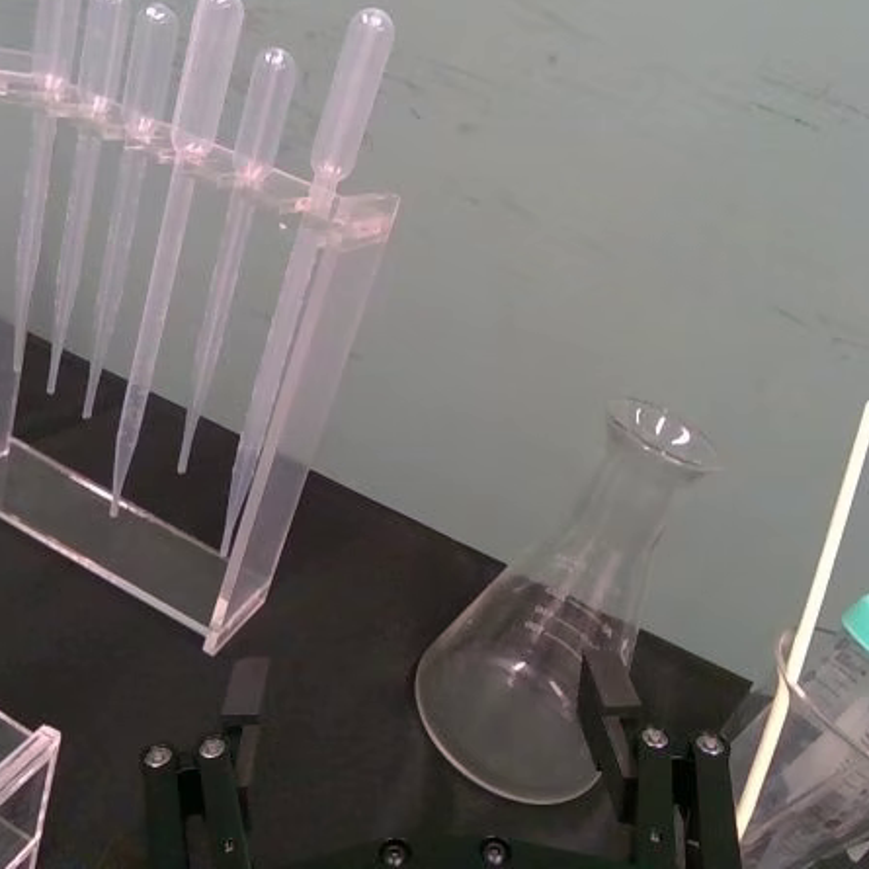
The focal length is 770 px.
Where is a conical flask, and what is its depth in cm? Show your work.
Location: (500, 674)
Endpoints: (482, 786), (630, 399)
Apparent size = √((630 − 482)² + (786 − 399)²) = 414 px
Actual size ≈ 15.5 cm
Distance from the camera = focal length × actual size ÷ apparent size = 770 × 15.5 ÷ 414 = 28.8 cm
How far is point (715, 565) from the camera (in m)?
0.657
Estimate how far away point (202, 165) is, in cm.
25.5
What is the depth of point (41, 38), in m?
0.269
